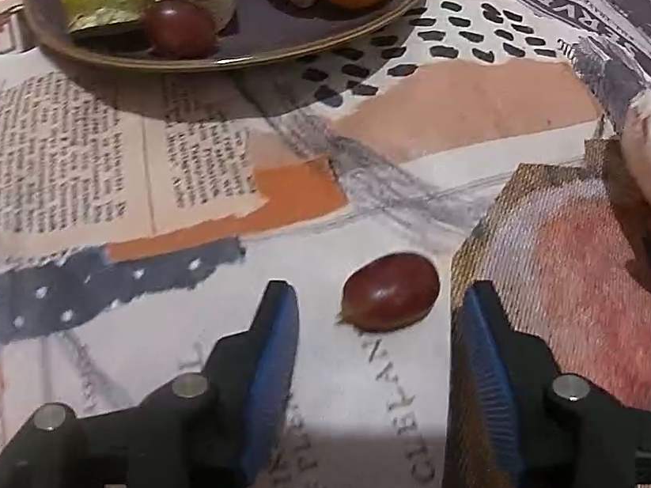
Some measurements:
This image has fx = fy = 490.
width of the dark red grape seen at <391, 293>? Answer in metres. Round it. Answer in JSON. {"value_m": 0.03}
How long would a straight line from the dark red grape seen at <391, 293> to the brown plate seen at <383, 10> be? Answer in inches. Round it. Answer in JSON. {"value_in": 4}
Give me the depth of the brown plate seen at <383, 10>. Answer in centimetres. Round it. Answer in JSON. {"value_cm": 18}
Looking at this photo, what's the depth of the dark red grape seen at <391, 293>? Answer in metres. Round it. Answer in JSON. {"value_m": 0.13}
